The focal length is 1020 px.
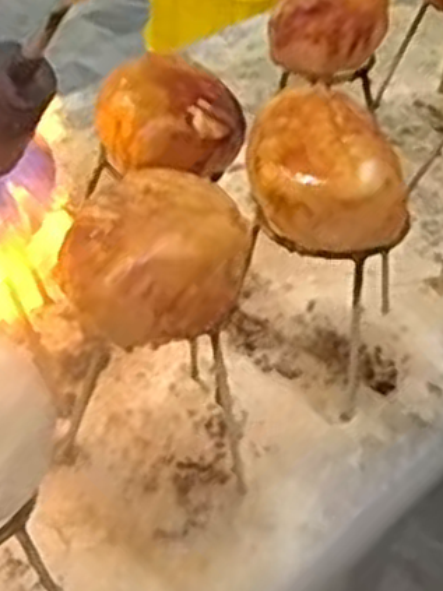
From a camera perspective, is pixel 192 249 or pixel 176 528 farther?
pixel 176 528

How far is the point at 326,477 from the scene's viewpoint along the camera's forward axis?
80.3 cm

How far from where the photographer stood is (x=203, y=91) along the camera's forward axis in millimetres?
890

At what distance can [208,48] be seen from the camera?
1.443m

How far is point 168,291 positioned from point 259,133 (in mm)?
211

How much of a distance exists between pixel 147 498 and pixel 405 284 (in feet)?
1.183

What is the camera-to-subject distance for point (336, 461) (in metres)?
0.817

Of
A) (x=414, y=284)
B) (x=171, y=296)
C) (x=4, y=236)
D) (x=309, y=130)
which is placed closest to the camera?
(x=171, y=296)

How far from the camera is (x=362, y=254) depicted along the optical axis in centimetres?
79.0

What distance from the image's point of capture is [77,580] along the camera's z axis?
728mm

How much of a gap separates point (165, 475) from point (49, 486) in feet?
0.305

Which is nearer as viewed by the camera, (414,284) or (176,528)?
(176,528)

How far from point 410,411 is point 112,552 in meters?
0.288

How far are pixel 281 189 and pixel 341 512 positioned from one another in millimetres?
249

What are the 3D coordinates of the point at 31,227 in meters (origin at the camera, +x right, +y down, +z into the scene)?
(-0.142, -0.051, 0.767)

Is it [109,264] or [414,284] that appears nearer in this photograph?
[109,264]

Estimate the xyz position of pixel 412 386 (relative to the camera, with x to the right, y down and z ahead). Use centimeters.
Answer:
(16.7, 8.0, 89.8)

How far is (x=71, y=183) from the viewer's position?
3.888ft

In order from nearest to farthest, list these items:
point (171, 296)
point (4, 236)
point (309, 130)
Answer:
point (171, 296)
point (4, 236)
point (309, 130)

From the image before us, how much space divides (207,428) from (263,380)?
0.259ft

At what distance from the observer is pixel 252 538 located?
761 mm

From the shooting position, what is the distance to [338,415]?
2.805ft

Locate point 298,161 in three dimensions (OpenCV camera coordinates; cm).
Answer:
(5.8, -10.2, 79.5)
